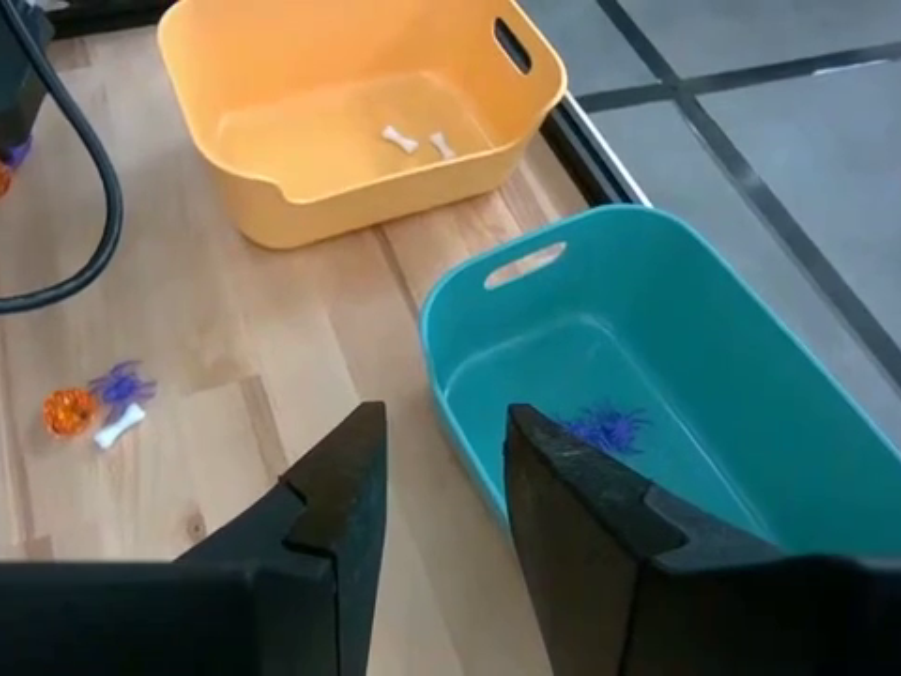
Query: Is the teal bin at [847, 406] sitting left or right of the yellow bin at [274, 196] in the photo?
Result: right
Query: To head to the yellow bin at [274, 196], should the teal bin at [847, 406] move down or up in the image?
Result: up
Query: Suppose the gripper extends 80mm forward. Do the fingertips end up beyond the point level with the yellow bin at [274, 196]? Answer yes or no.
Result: no
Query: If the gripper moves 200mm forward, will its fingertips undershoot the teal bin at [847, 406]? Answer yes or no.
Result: no
